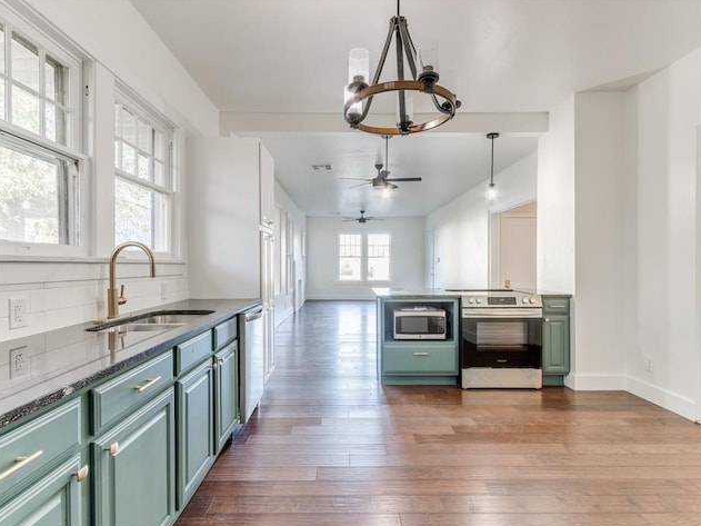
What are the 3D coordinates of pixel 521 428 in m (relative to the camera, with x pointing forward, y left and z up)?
(2.61, -1.28, -1.24)

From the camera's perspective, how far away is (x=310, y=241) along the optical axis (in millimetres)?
11293

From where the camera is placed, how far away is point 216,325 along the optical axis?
78.8 inches

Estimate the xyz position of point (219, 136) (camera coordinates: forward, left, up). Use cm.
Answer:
(359, 135, 130)

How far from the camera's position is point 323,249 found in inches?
446

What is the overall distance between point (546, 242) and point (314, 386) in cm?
291

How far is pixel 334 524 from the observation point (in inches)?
66.1

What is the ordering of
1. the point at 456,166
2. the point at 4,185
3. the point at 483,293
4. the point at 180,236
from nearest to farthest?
the point at 4,185 < the point at 180,236 < the point at 483,293 < the point at 456,166

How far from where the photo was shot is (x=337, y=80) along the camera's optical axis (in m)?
2.97

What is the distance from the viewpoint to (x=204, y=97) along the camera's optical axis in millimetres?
3226

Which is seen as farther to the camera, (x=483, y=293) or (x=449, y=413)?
(x=483, y=293)

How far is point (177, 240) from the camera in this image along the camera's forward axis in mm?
2819

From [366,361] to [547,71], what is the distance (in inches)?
137

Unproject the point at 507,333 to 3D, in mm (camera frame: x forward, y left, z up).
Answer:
(3449, -1552, -695)

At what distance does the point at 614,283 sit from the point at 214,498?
3709mm

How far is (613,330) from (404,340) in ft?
6.51

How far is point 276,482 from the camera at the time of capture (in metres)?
1.99

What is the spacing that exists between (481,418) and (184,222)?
9.51 feet

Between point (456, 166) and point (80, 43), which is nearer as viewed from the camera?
point (80, 43)

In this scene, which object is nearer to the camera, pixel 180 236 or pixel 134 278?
pixel 134 278

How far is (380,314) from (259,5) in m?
2.70

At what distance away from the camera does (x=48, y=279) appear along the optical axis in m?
1.56

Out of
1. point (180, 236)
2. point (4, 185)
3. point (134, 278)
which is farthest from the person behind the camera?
point (180, 236)
